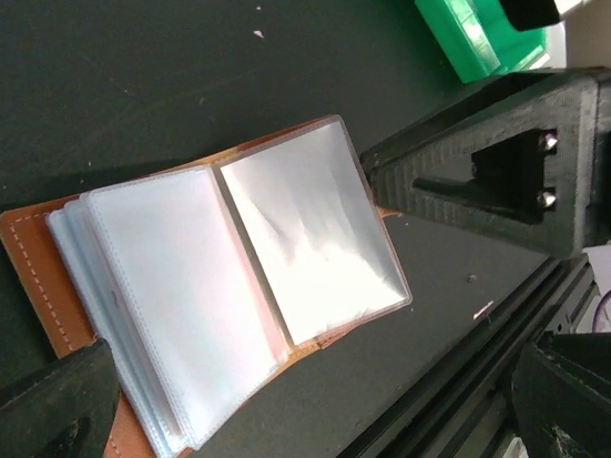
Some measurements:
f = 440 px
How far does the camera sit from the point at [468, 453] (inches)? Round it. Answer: 12 inches
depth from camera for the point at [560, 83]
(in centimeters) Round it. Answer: 14 centimeters
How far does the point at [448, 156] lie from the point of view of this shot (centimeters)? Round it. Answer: 16 centimeters
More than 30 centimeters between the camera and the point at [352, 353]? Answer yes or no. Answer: no
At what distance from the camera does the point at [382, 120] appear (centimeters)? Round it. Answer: 32 centimeters
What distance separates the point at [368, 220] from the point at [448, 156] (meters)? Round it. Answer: 0.05 meters
